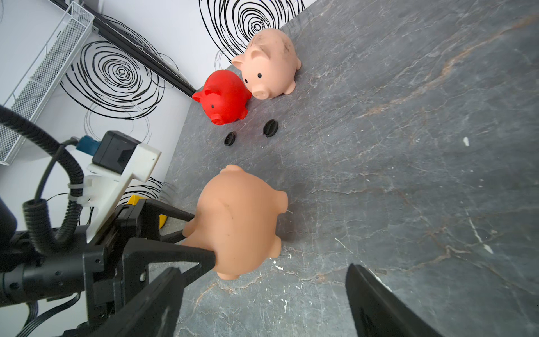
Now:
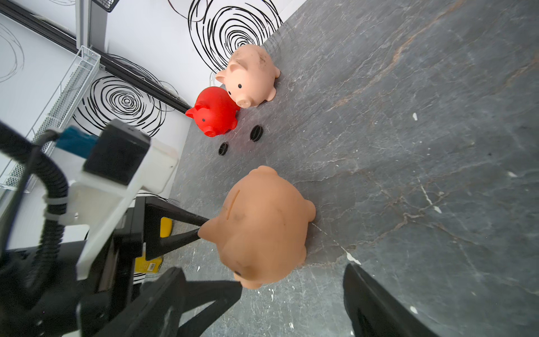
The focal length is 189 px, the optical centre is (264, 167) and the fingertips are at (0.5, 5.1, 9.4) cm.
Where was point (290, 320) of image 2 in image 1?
[306, 336]
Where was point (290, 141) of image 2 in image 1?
[311, 144]
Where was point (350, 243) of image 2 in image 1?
[380, 268]
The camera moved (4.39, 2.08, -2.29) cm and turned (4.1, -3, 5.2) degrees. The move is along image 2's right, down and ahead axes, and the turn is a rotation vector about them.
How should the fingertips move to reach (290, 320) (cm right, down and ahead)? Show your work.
Same point in image 1: (306, 336)
Lens distortion: small
With the camera's turn undone = (306, 336) rotated by (-4.1, 3, -5.2) degrees = (337, 360)
Disparity in x = 337 - 290 = 47 px
Pixels from centre = 337 - 264 = 73 px
Depth = (focal length * move right - pixels from centre * move ahead) / disparity = (189 * 4.39 - 73 * (-2.29)) / 47 = (829.71 - (-167.17)) / 47 = 996.88 / 47 = 21.2 cm
Right of the camera ~ 3.0 cm
Down from the camera ~ 16.0 cm
From the fingertips = (right, down, depth) - fingertips = (3.0, 16.0, 21.2) - (0.5, 5.1, 9.4) = (2.5, 10.9, 11.8) cm
Would closing now pinch that exact spot? no
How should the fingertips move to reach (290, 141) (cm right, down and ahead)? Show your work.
Same point in image 1: (311, 144)
Lens distortion: small
With the camera's turn undone = (311, 144) rotated by (-4.1, 3, -5.2) degrees = (320, 153)
Disparity in x = 320 - 290 = 30 px
Pixels from centre = 320 - 264 = 56 px
Depth = (focal length * move right - pixels from centre * move ahead) / disparity = (189 * 4.39 - 56 * (-2.29)) / 30 = (829.71 - (-128.24)) / 30 = 957.95 / 30 = 31.9 cm
Right of the camera ~ 4.5 cm
Down from the camera ~ -4.1 cm
From the fingertips = (right, down, depth) - fingertips = (4.5, -4.1, 31.9) - (0.5, 5.1, 9.4) = (4.0, -9.2, 22.5) cm
Would closing now pinch that exact spot? no
